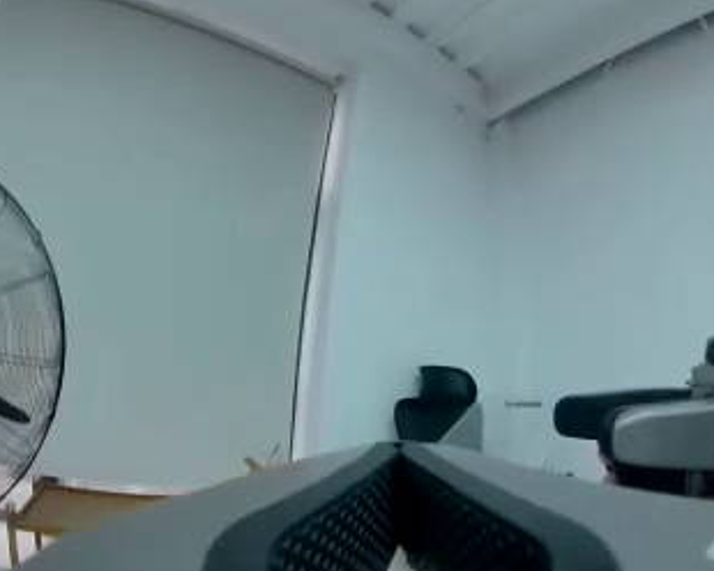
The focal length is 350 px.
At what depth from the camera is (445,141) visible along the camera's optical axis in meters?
1.82

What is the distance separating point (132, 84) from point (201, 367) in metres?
1.18

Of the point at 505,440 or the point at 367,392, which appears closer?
the point at 367,392

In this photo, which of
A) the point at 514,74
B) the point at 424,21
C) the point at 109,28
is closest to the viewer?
the point at 109,28

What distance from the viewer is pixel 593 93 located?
1543mm

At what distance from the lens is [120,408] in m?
1.08

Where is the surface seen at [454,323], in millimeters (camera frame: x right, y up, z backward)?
(471, -187, -1632)

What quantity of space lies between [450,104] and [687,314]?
168.3cm

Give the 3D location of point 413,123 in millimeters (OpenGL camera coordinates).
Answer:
(285, 856, -1700)

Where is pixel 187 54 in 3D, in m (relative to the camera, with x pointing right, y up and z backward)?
(-0.784, 1.027, -1.327)

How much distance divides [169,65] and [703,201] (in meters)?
2.38

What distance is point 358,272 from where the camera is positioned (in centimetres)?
139.8

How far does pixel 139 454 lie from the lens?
42.67 inches

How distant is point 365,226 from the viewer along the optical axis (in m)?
1.45

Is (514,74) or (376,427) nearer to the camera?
(376,427)

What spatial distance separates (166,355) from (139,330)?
0.436 feet

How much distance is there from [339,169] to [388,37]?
82.0cm

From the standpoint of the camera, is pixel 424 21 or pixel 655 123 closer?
pixel 655 123

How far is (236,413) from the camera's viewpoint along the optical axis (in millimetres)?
1285

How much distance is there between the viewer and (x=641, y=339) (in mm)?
1202

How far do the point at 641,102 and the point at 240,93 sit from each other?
1.98 meters

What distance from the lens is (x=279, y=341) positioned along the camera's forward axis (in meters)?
1.42

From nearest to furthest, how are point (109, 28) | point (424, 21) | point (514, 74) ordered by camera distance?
point (109, 28) < point (424, 21) < point (514, 74)
